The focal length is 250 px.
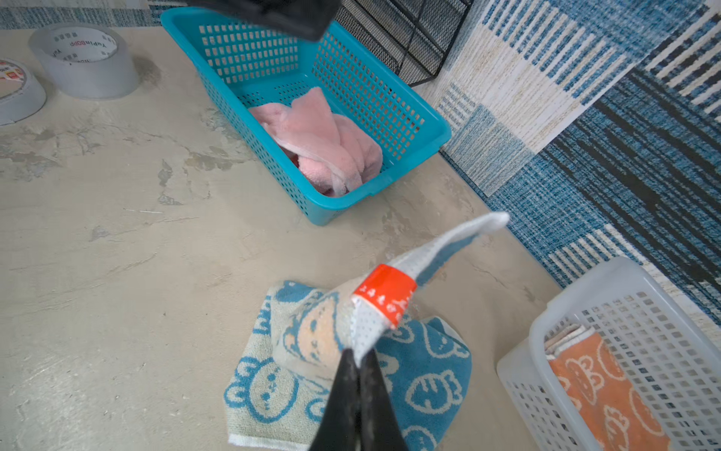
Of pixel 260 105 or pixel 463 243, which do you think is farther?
pixel 260 105

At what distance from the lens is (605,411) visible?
0.319 m

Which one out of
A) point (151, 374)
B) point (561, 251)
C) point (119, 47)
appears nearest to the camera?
point (151, 374)

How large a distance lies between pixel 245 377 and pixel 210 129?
325 millimetres

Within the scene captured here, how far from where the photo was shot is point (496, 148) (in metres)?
0.469

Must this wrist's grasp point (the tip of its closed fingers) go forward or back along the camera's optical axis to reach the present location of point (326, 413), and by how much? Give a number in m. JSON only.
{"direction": "back", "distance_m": 0.029}

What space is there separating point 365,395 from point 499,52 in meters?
0.514

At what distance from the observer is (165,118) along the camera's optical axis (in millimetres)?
373

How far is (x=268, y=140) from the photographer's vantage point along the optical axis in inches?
10.45

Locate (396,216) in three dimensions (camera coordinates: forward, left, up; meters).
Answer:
(0.406, -0.064, 0.009)

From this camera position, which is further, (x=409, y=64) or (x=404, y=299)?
(x=409, y=64)

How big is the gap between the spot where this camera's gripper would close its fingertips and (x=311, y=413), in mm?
194

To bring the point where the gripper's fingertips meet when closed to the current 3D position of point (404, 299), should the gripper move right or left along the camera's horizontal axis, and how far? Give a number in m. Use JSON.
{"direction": "right", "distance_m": 0.017}

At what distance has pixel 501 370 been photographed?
310 mm

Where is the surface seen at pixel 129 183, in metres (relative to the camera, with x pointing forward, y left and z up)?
(0.311, 0.279, 0.044)

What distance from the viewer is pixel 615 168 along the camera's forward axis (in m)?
0.360

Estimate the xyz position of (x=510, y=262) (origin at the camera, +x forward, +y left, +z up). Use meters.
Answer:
(0.426, -0.259, -0.064)

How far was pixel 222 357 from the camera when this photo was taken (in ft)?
0.826

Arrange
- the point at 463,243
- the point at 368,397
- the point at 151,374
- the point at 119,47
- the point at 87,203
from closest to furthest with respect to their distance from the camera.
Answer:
the point at 368,397 → the point at 463,243 → the point at 151,374 → the point at 87,203 → the point at 119,47

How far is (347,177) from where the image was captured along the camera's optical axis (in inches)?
10.90

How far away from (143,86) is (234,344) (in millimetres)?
396

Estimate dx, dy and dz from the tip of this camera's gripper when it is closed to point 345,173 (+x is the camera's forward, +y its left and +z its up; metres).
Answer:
(0.178, 0.011, 0.100)

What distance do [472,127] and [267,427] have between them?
1.730 feet

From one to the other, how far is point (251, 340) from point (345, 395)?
22.9 centimetres

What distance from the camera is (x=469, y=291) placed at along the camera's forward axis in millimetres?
374

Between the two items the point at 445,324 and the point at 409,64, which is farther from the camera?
the point at 409,64

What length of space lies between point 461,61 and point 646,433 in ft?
1.856
